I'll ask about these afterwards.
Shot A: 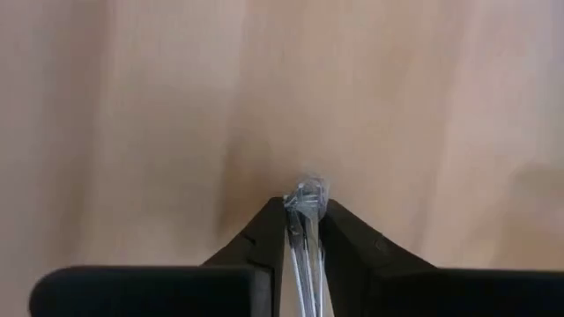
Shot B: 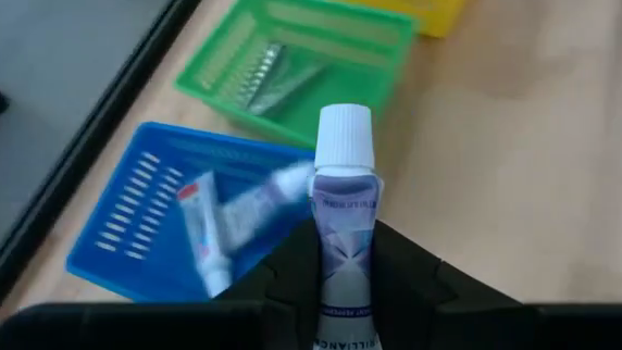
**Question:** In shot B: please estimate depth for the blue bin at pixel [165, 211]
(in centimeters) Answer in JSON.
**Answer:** {"answer_cm": 28.0}

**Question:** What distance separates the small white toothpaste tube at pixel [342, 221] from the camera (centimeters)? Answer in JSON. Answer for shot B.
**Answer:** {"answer_cm": 8.5}

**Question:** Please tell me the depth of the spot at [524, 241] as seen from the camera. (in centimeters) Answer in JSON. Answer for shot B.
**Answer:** {"answer_cm": 21.6}

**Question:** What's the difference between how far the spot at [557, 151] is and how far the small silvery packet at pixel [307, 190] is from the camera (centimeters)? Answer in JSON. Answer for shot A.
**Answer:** {"answer_cm": 3.4}

